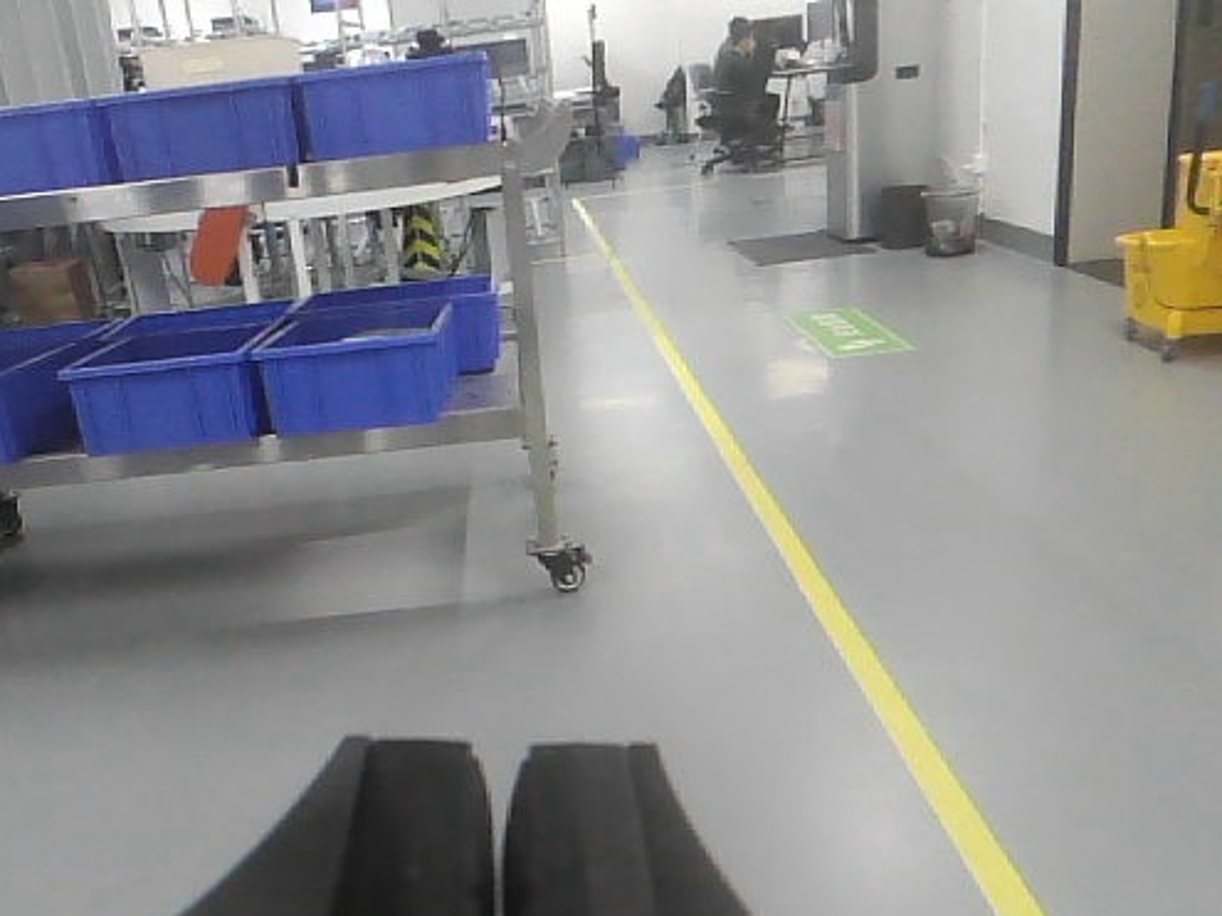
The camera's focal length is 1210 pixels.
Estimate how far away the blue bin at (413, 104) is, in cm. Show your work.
Physical span ≈ 34.5 cm
Edge pixels: (300, 119), (488, 95)
Span in pixels = √((488 - 300)² + (119 - 95)²) = 190 px
Depth = focal length × physical span / span in pixels = 1210 × 34.5 / 190 = 219.7 cm
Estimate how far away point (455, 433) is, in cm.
228.0
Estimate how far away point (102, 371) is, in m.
2.23
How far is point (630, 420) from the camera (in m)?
3.47
